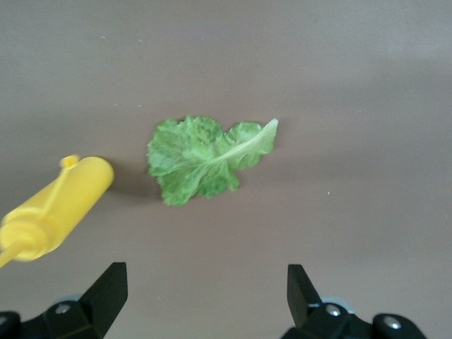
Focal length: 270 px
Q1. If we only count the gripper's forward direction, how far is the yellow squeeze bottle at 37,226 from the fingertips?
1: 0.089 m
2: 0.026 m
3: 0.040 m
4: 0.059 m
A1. 4

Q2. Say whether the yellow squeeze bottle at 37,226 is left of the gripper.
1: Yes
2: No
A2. 1

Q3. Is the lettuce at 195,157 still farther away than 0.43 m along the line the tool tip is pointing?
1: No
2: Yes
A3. 1

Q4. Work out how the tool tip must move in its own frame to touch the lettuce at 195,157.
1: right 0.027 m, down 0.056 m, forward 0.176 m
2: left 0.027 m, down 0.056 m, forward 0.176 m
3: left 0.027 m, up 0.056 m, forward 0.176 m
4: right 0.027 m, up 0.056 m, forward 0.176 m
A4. 3

